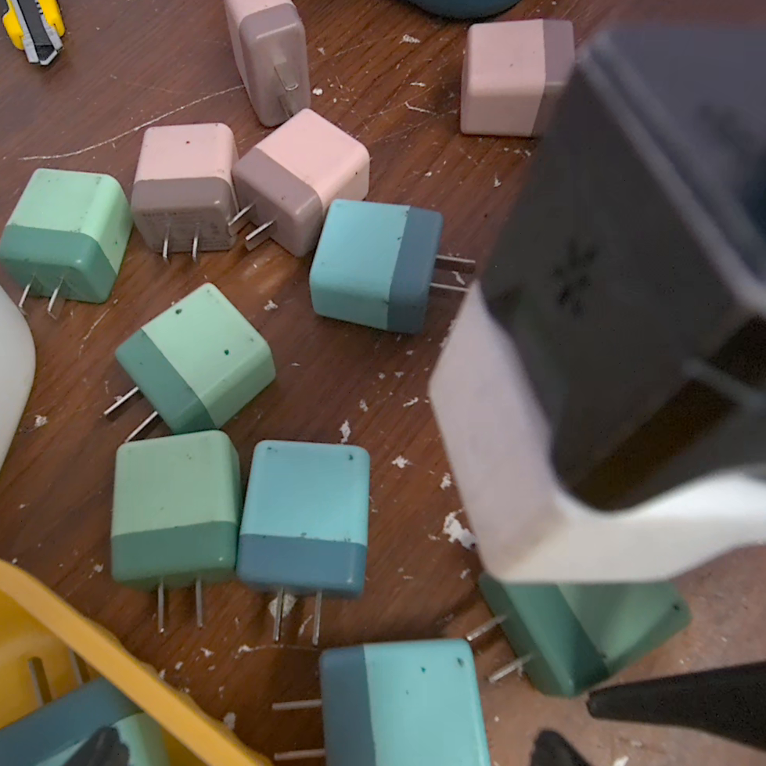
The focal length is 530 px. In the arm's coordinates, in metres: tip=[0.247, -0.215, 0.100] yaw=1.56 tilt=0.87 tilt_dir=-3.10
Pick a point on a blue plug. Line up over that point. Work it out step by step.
Blue plug: at (414, 724)
Spot straight below the gripper: (332, 720)
Gap right in the image ≈ 0.022 m
Gap up in the image ≈ -0.001 m
Image right, in the arm's axes = (cos(yaw), sin(yaw)) = (cos(1.56), sin(1.56)) = (0.011, 1.000)
Image up, in the arm's axes = (-sin(yaw), cos(yaw)) = (-1.000, 0.011)
Move = gap right · image right + gap up · image up = 0.022 · (0.011, 1.000) + (-0.001) · (-1.000, 0.011) = (0.001, 0.022) m
New position = tip + move = (0.247, -0.215) + (0.001, 0.022) = (0.248, -0.193) m
Length of the move = √(0.001² + 0.022²) = 0.022 m
Already lined up (within 0.02 m)? 0.022 ≥ 0.02, so no
